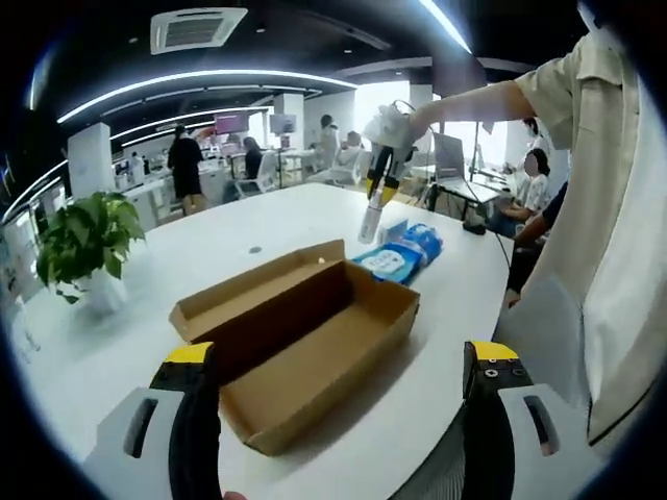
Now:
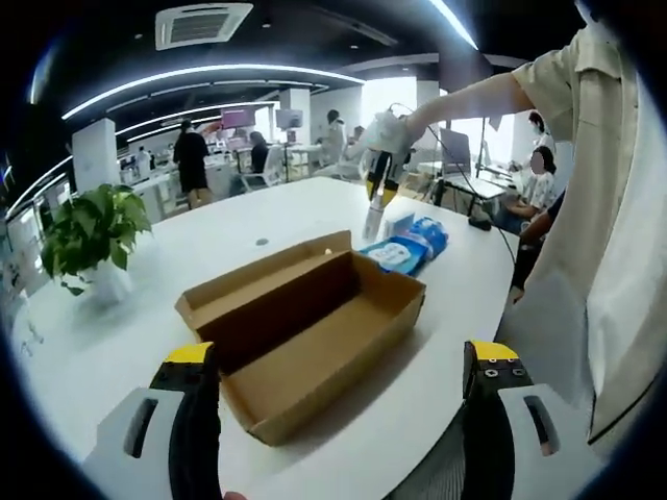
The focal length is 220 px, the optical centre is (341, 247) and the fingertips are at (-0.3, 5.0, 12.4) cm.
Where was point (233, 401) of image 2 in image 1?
[229, 412]
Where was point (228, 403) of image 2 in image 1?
[224, 414]
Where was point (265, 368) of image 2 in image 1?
[260, 379]
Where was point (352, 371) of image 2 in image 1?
[348, 382]
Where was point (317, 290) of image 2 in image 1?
[311, 299]
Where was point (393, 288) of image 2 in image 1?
[387, 296]
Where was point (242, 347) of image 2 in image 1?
[238, 357]
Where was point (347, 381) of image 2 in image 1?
[342, 393]
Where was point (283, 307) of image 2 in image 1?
[278, 317]
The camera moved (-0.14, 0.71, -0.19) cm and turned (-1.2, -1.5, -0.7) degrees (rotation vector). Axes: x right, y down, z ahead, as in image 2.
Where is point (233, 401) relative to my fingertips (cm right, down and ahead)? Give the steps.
Same point in image 1: (229, 412)
Lens distortion: too large to triangulate
Depth ≈ 16.3 cm
Right of the camera ≈ -11.0 cm
Down from the camera ≈ 15.7 cm
Offset = (right, down, depth) - fingertips = (-11.0, 15.7, 16.3) - (-0.3, 5.0, 12.4) = (-10.7, 10.7, 3.9) cm
Would the fingertips close on that exact spot? no
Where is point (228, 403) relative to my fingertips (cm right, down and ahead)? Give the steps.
Same point in image 1: (224, 414)
Lens distortion: too large to triangulate
Depth ≈ 14.8 cm
Right of the camera ≈ -10.6 cm
Down from the camera ≈ 14.7 cm
Offset = (right, down, depth) - fingertips = (-10.6, 14.7, 14.8) - (-0.3, 5.0, 12.4) = (-10.3, 9.7, 2.4) cm
Would the fingertips close on that exact spot? no
